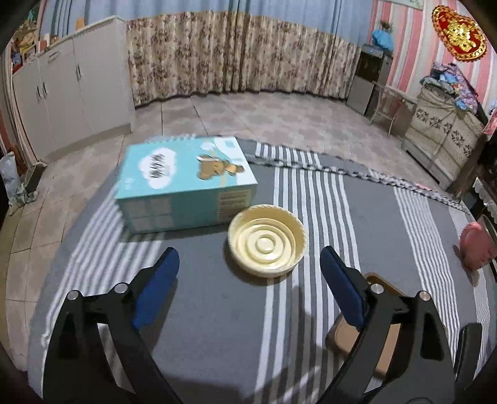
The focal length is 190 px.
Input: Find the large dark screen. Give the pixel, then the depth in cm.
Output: This photo doesn't show any large dark screen.
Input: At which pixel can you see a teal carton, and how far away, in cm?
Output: (186,190), 12.4 centimeters
